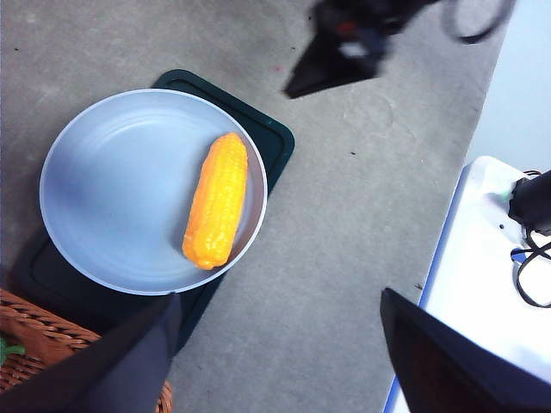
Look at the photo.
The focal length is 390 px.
Is the corn leftwards compared to the claw?
1) Yes
2) No
1

Is the gripper going to be short of the corn even after moving 470 mm in the direction it points?
1) Yes
2) No
2

